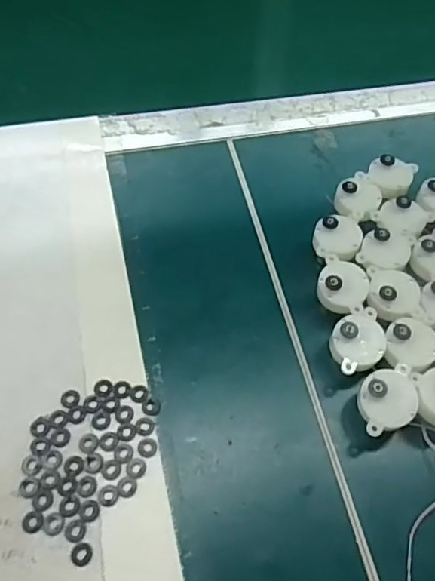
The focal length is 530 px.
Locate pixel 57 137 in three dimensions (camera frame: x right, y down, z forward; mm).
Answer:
(-125, -120, 414)

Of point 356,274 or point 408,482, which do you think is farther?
point 356,274

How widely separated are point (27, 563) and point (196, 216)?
23.2 centimetres

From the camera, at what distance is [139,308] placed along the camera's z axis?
34.5 cm

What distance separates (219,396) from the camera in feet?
1.050

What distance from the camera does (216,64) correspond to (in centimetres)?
88.4

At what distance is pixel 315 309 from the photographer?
0.348m

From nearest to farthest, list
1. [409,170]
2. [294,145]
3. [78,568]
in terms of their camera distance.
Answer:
[78,568]
[409,170]
[294,145]

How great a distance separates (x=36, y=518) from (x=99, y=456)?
0.136 feet

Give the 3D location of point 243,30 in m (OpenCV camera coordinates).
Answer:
(0.043, -0.441, 0.873)

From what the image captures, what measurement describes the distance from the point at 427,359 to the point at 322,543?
118 millimetres

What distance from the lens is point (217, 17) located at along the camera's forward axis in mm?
842

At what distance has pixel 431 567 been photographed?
278 mm

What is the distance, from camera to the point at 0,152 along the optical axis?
0.406 m

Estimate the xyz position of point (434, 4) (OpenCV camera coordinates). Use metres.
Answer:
(0.377, -0.498, 0.876)

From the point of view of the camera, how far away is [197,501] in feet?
0.956

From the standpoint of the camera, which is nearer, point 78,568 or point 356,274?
point 78,568

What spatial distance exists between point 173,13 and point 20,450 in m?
0.720

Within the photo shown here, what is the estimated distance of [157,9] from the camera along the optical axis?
2.565ft

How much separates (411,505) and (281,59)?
81.2 centimetres

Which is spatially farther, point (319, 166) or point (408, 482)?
point (319, 166)

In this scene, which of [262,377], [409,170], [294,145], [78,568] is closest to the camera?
[78,568]

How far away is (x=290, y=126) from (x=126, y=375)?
24.5cm
